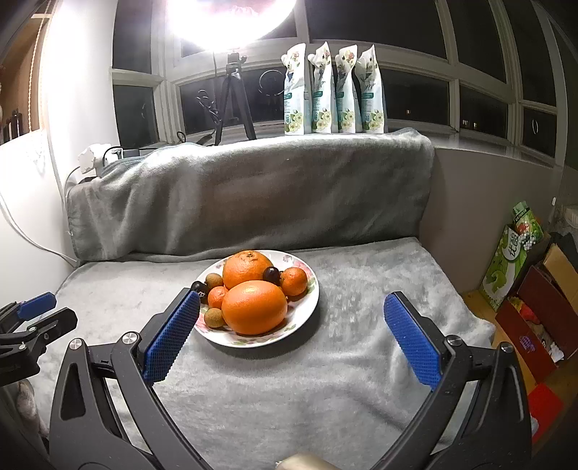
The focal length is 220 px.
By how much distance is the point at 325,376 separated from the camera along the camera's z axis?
192mm

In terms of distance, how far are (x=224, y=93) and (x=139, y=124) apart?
72.4 centimetres

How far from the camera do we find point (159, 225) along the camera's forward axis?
15.21 inches

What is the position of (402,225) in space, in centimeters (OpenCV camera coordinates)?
(21.4, -0.5, 38.7)

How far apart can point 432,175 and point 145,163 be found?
0.538 metres

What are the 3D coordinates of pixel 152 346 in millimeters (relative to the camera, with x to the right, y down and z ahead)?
(-52, 45, 63)

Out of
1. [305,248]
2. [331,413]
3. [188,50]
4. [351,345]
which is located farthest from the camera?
[188,50]

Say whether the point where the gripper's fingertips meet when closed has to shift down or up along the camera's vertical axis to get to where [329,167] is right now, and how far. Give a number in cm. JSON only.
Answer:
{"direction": "up", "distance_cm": 13.4}

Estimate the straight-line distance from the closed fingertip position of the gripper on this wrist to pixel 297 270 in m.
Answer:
0.156

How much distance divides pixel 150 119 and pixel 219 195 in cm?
91.7

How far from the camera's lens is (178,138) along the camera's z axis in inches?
39.72

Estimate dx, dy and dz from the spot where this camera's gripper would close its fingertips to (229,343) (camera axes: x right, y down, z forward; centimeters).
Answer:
(-6.8, 8.9, 8.4)

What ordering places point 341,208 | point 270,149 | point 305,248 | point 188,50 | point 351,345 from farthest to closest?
point 188,50
point 305,248
point 341,208
point 270,149
point 351,345

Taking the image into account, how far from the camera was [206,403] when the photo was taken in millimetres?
166

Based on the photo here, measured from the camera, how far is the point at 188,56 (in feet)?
2.566

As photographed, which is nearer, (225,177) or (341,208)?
(225,177)

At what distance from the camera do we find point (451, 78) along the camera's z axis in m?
0.821

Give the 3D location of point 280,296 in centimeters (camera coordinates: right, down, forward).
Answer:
(-1.1, 7.8, 24.4)

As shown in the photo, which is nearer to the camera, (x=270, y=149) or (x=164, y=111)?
(x=270, y=149)

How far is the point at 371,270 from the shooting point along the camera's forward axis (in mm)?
334

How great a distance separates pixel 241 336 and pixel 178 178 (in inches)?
10.81

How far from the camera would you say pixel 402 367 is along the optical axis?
182 millimetres

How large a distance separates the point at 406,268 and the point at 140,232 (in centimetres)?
49.9

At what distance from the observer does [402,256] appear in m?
0.349

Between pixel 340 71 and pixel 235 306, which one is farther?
pixel 340 71

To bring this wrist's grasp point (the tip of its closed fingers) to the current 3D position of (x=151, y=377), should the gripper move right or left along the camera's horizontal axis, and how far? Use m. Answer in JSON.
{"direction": "left", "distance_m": 0.052}

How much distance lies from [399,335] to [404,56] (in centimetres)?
131.6
